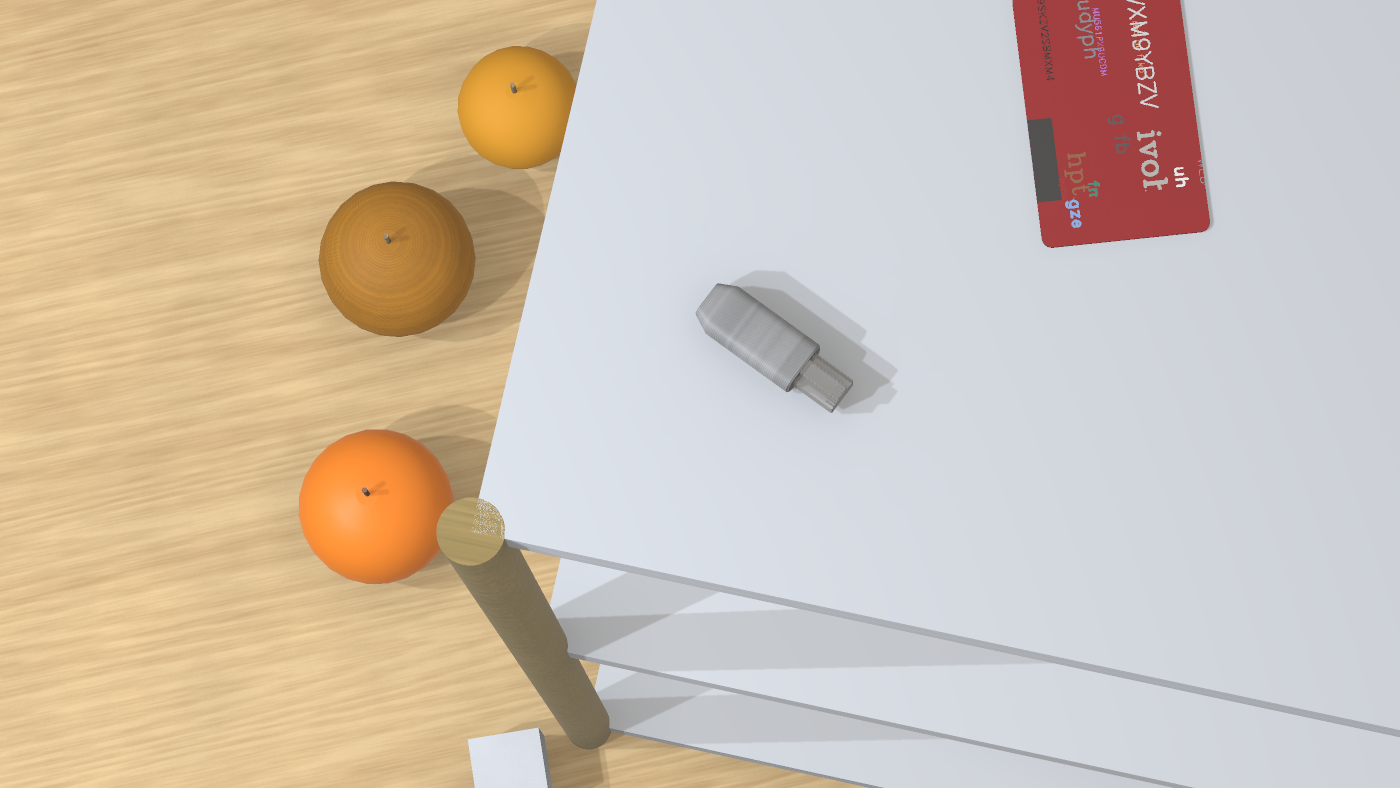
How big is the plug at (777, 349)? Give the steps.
Actual span ≈ 5.4 cm
Edges: (706, 298), (843, 397)
Apparent span = √((843 - 706)² + (397 - 298)²) = 169 px
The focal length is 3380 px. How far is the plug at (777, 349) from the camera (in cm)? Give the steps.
Distance = focal length × actual span / apparent span = 3380 × 5.4 / 169 = 108.0 cm
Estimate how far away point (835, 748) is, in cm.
159.5
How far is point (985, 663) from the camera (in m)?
1.327
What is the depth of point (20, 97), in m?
1.692
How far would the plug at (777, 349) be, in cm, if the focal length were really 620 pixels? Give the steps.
Distance = focal length × actual span / apparent span = 620 × 5.4 / 169 = 19.8 cm
